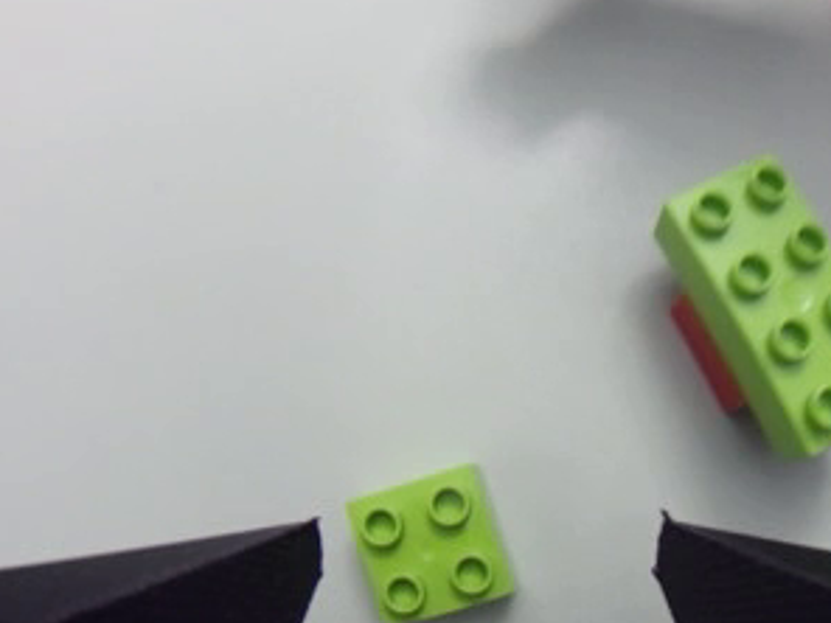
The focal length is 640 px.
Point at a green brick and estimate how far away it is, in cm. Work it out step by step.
Position in the image: (422, 526)
Opposite edges: (410, 484), (451, 613)
Size in the image = sqrt((451 - 410)**2 + (613 - 484)**2) = 135 px
Physical size ~ 3.0 cm
Depth = focal length * physical size / size in the image = 640 * 3.0 / 135 = 14.2 cm
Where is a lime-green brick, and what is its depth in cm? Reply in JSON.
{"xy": [784, 307], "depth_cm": 12.2}
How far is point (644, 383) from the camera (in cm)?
16.1
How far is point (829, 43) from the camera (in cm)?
17.8
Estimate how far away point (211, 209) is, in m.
0.180
